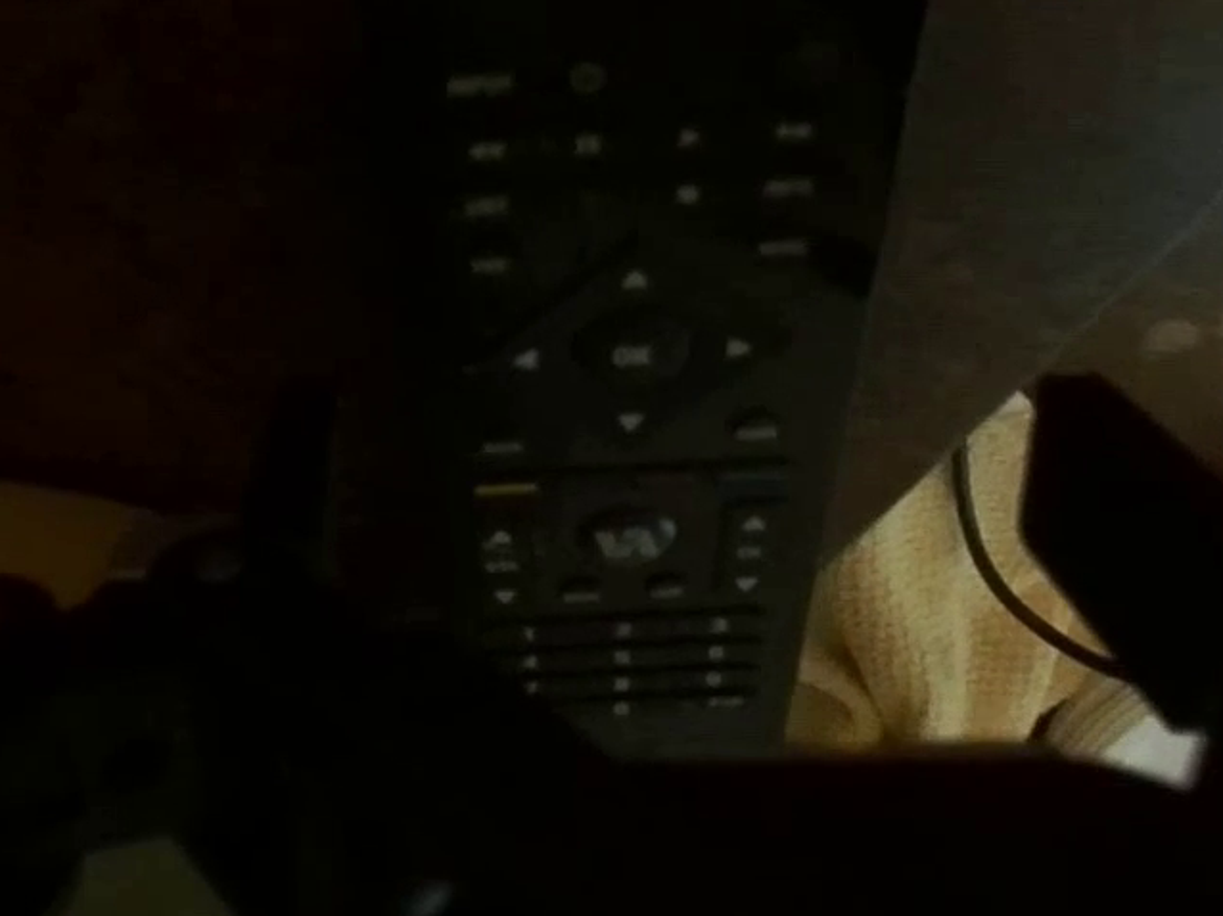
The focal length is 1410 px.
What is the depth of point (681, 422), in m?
0.167
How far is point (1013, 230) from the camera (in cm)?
18.3
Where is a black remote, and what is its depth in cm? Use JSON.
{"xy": [641, 129], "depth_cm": 13.6}
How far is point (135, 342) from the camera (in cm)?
19.8
